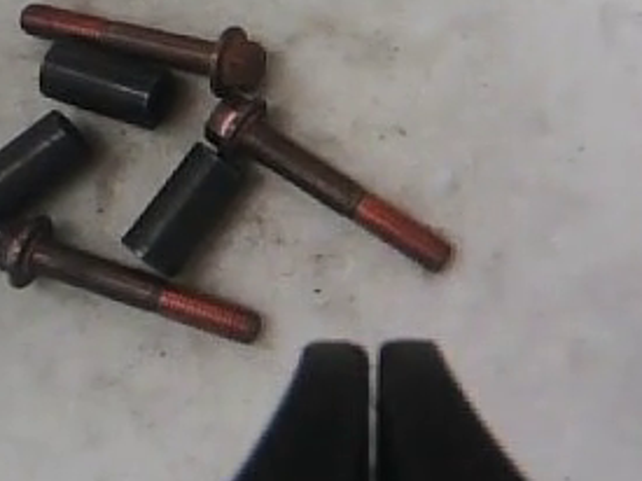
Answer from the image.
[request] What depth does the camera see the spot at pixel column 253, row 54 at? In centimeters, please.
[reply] Somewhere near 31 cm.
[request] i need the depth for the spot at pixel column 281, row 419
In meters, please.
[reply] The depth is 0.10 m.
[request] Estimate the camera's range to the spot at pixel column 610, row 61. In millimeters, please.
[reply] 305 mm or so.
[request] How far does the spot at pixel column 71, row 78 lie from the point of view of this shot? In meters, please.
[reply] Somewhere near 0.32 m.
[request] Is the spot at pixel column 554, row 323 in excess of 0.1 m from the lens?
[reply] yes
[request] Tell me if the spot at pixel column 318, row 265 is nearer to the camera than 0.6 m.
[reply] yes
